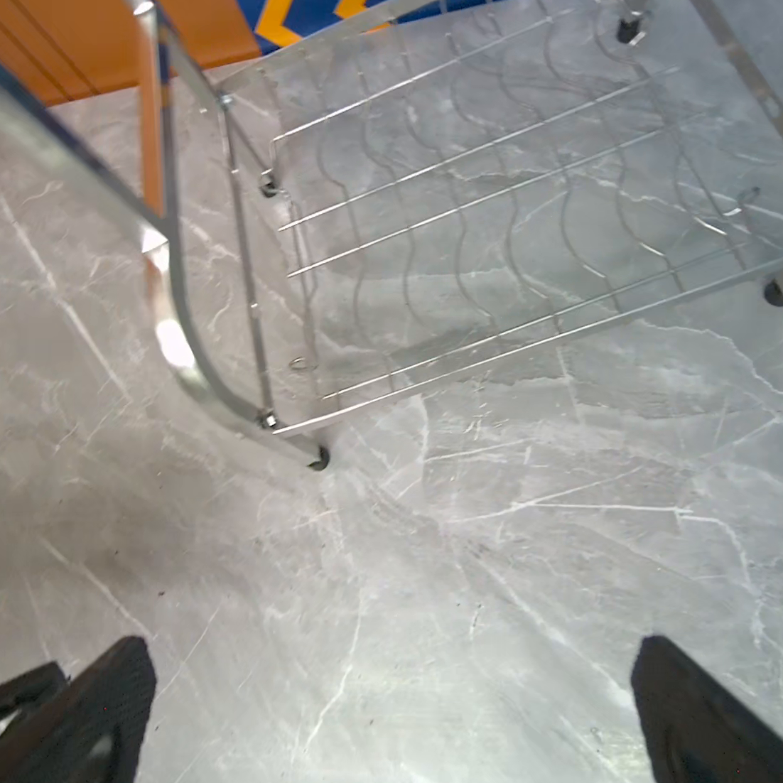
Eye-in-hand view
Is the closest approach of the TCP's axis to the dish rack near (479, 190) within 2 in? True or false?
False.
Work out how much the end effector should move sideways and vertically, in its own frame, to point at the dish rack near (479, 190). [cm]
5.7 to the right and 5.3 up
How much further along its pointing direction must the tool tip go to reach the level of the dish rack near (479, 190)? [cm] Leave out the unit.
33.1
